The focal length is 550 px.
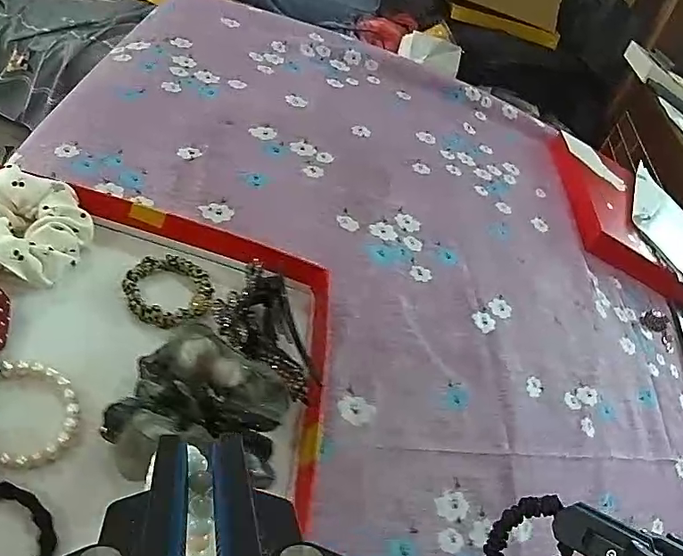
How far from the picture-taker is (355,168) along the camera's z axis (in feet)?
1.811

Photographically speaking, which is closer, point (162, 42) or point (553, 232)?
point (162, 42)

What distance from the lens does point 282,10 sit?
155.0 centimetres

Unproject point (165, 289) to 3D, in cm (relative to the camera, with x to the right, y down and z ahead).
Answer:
(-11.8, 0.7, 35.6)

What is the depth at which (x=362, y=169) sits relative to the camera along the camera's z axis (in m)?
0.557

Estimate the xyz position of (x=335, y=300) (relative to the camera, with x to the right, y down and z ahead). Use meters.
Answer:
(-0.004, 0.017, 0.423)

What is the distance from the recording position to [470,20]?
1361mm

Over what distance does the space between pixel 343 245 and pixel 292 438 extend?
190 millimetres

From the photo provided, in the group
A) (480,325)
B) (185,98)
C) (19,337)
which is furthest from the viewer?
(185,98)

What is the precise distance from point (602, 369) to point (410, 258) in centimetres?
23.6

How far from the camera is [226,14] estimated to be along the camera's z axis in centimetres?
69.1

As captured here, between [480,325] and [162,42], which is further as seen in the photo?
[162,42]

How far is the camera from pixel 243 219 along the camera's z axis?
0.442 m

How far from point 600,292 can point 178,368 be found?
510mm

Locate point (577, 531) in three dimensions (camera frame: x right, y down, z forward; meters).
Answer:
(0.125, 0.119, 0.235)

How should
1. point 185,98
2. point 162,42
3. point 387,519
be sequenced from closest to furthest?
point 387,519 < point 185,98 < point 162,42

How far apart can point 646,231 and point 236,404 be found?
639 mm

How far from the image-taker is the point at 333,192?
511 millimetres

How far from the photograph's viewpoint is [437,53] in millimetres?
1265

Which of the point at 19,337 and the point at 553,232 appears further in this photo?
the point at 553,232

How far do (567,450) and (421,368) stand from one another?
15.5 cm

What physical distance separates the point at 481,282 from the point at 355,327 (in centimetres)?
16.4

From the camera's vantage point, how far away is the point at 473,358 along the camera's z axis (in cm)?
44.6
